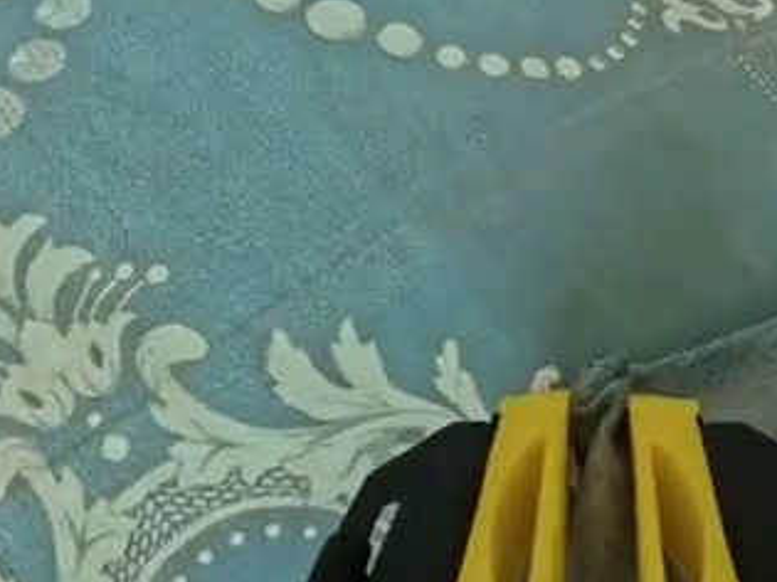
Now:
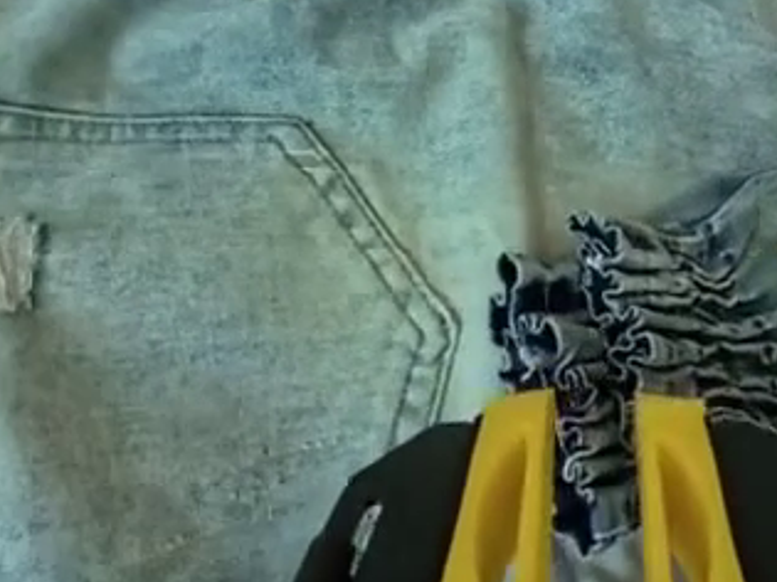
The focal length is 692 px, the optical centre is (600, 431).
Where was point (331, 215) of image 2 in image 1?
out of view
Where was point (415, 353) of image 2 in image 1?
out of view
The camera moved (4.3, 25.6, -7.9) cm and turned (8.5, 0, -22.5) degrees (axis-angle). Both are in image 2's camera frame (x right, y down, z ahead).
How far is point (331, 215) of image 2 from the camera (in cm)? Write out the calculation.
In image 1: out of view, so can't triangulate
Depth: about 22.6 cm
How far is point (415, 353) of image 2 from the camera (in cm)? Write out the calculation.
In image 1: out of view, so can't triangulate
Depth: about 23.6 cm
